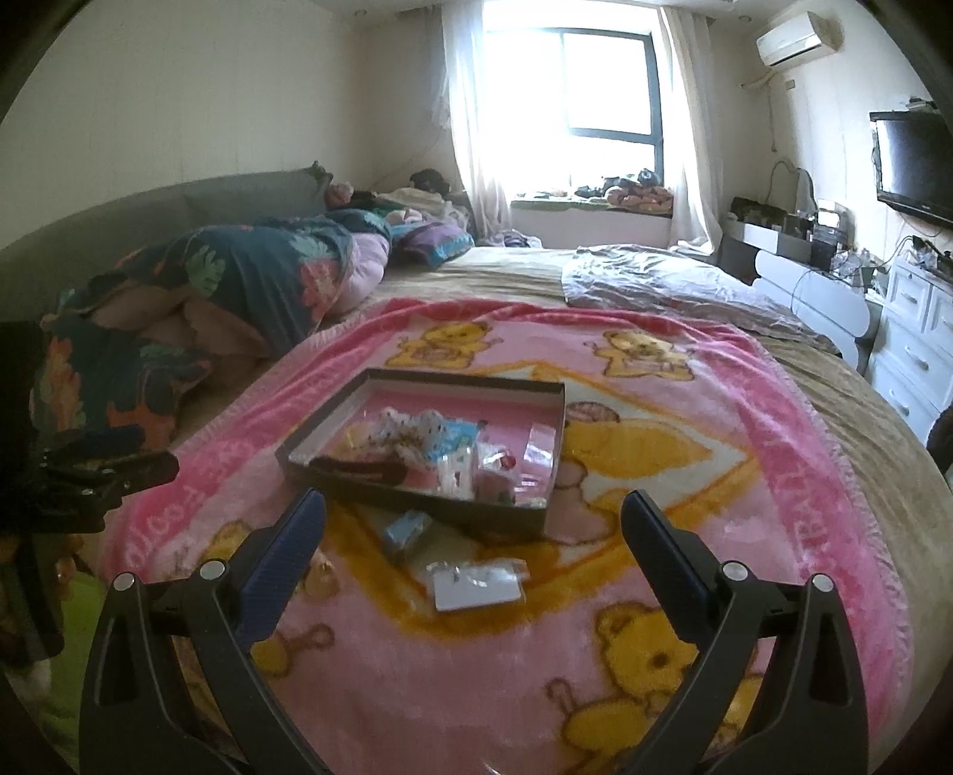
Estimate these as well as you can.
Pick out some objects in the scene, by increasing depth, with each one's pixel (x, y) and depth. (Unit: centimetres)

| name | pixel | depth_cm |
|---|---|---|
| white plastic packet | [463, 585] | 25.5 |
| small blue packet | [400, 538] | 28.4 |
| blue packet | [452, 435] | 44.6 |
| pink blanket | [697, 416] | 44.6 |
| purple pillow | [434, 242] | 143.0 |

